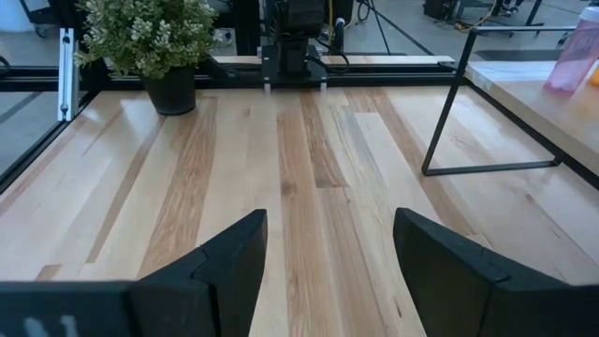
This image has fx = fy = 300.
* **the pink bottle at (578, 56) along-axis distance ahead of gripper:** 16.4 cm.
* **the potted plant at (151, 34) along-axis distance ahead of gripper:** 31.5 cm.
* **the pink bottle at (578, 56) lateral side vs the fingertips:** Right.
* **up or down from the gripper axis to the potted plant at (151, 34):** Up.
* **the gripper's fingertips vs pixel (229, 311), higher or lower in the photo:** Higher.
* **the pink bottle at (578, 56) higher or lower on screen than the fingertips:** Higher.
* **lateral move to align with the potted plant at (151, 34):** Left 20.2 cm.
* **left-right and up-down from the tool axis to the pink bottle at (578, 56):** Right 21.2 cm and up 5.6 cm.
